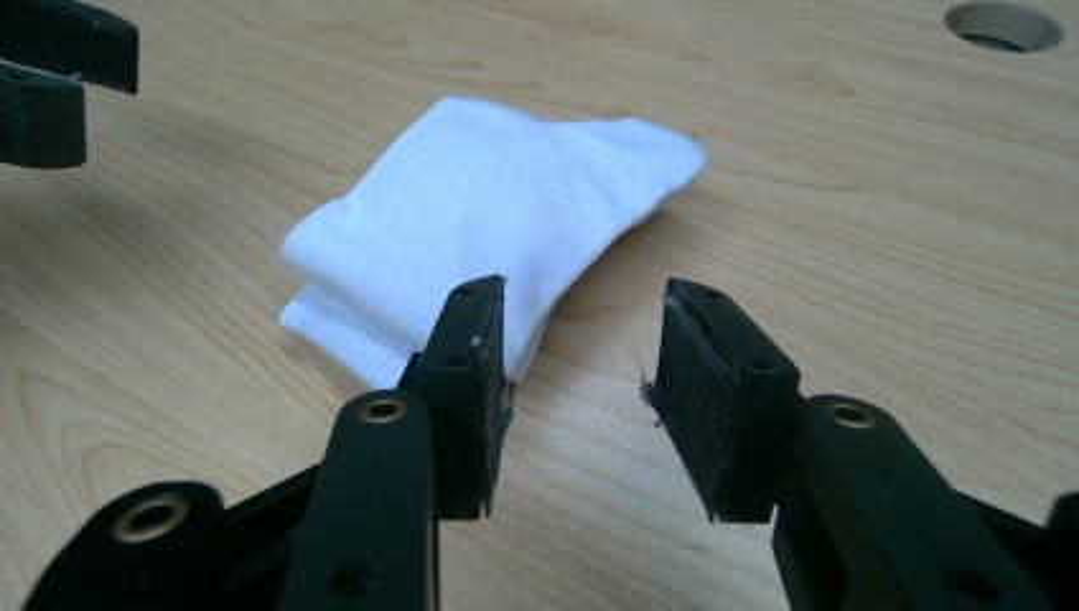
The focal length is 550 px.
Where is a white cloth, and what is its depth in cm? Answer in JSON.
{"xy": [505, 192], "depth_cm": 16.2}
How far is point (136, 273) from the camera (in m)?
0.207
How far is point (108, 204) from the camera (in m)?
0.233
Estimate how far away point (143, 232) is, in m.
0.220
